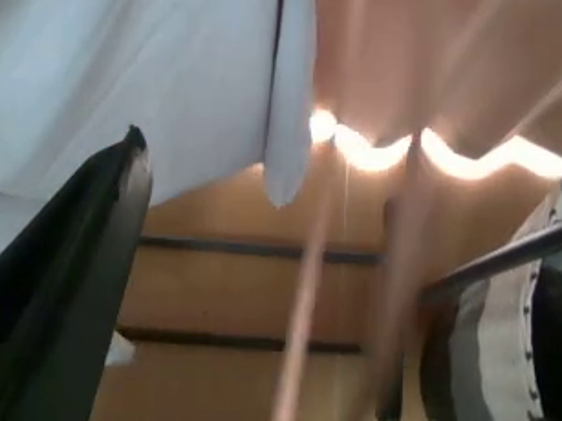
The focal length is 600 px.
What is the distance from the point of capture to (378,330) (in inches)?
40.00

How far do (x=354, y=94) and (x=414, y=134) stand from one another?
0.174 m

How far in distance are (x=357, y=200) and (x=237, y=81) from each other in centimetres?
61.7

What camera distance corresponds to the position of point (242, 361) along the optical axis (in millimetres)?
994

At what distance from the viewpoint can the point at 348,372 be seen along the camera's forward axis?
998mm

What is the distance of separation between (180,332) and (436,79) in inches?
22.42

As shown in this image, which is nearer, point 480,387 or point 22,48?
point 22,48

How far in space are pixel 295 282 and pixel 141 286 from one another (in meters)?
0.256

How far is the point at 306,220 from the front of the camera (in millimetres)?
1048

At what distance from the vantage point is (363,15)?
27.61 inches

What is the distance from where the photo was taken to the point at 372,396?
994 mm

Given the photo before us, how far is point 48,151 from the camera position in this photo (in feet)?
1.134

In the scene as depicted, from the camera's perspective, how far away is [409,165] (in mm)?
1052

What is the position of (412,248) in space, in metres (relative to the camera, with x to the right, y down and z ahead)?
(0.233, 0.067, 1.032)

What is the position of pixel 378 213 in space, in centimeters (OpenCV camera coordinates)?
(17.7, 0.6, 105.9)

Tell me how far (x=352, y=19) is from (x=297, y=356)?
556 mm

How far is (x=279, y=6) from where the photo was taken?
1.424 feet

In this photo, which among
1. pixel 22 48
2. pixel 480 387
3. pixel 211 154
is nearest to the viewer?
pixel 22 48

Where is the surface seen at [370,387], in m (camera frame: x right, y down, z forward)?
(0.153, 0.296, 0.997)

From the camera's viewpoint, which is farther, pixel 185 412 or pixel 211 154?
pixel 185 412

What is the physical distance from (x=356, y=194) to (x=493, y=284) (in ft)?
1.301

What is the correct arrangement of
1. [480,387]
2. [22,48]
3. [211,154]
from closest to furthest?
[22,48] → [211,154] → [480,387]

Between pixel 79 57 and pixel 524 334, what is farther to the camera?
pixel 524 334
